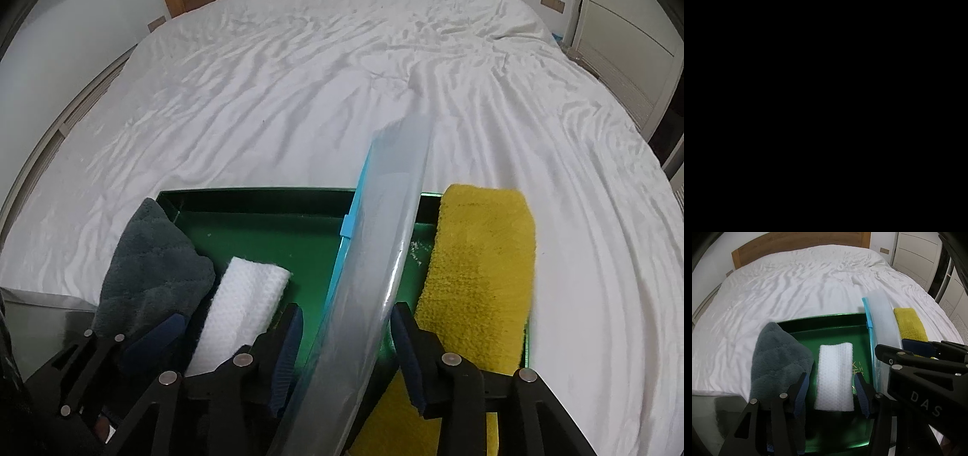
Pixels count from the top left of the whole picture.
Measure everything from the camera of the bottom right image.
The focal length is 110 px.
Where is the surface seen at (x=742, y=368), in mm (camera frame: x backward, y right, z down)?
(-142, -158, 35)

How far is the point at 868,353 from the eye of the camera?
0.514 ft

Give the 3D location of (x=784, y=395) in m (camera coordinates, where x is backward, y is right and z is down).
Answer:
(-0.072, -0.036, 0.036)

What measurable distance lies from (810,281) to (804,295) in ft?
0.321

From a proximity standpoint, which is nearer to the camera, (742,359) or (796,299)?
(742,359)

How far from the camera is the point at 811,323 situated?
173 mm

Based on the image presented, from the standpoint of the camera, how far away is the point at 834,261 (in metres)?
0.460

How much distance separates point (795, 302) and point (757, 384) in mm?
213

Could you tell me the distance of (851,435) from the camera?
106mm

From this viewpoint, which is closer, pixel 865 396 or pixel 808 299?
pixel 865 396

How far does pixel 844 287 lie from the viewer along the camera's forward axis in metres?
0.274

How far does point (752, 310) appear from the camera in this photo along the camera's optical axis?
0.775ft

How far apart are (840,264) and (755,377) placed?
590mm

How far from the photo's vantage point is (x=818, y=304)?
0.748 ft

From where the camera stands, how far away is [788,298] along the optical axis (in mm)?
251

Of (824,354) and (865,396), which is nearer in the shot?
(865,396)

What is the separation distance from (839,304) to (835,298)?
0.088ft
